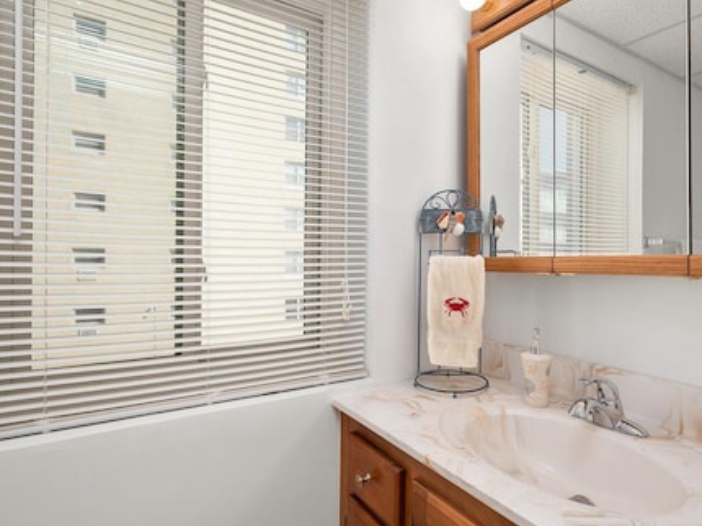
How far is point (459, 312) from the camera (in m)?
1.25
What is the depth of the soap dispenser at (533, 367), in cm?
116.4
